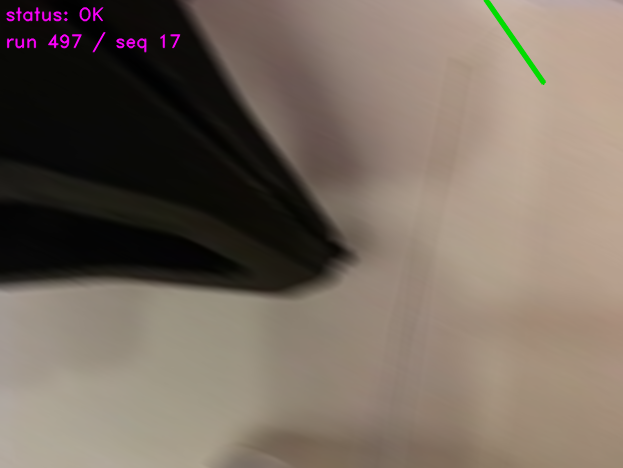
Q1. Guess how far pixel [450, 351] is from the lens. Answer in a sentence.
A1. That's 5 inches.

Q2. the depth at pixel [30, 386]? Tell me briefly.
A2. 5 inches from the camera.

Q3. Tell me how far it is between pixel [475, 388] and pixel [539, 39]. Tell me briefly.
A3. roughly 3 inches

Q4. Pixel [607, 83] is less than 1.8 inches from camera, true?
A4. no

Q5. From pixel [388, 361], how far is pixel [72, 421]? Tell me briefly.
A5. Roughly 3 inches.

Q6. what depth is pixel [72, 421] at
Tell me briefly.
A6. Close to 5 inches.

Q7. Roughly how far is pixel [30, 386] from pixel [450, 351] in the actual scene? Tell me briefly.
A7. ~4 inches

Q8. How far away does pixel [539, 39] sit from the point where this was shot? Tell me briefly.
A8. Close to 5 inches.

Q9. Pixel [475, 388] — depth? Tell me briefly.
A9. Close to 5 inches.

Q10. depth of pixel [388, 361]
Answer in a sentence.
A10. Its depth is about 5 inches.

